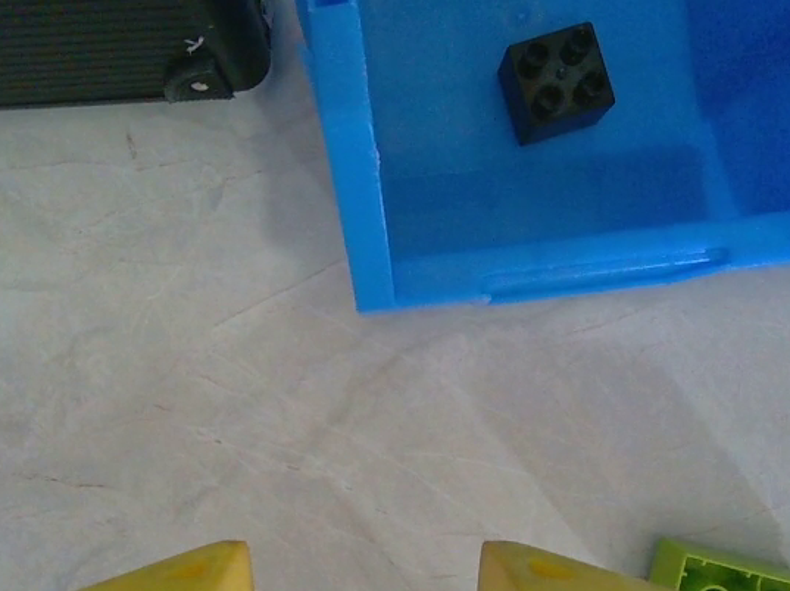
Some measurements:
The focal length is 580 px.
- State whether the gripper appears to the left or right of the blue bin near (706,175) in the photo.
A. left B. right
- A.
- If the gripper moves 8cm straight forward, do its fingertips undershoot the position level with the blue bin near (706,175)?
A. No B. Yes
- B.
